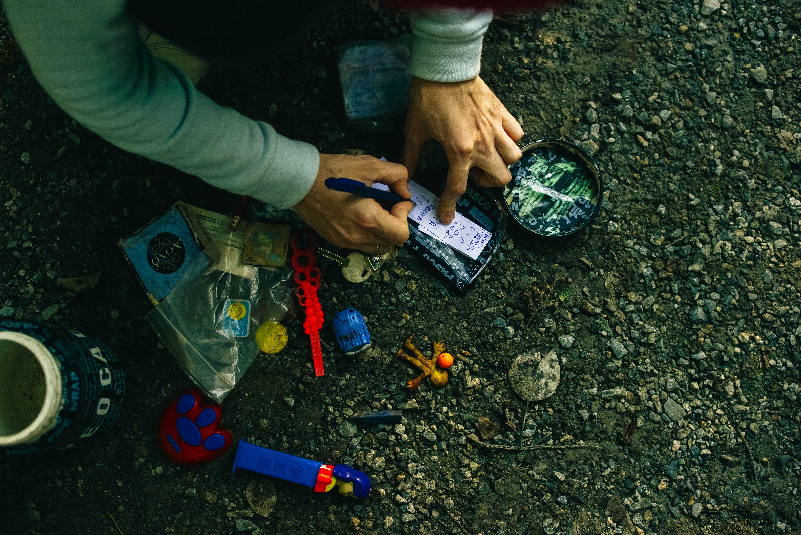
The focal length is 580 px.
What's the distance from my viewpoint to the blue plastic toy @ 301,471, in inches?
17.8 in

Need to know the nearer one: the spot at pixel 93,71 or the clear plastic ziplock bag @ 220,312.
the spot at pixel 93,71

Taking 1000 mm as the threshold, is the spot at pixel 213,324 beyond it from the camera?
nope

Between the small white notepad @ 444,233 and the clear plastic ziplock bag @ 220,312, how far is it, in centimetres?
19.4 cm

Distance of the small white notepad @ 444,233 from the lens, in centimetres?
47.9 cm

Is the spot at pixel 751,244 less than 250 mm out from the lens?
nope

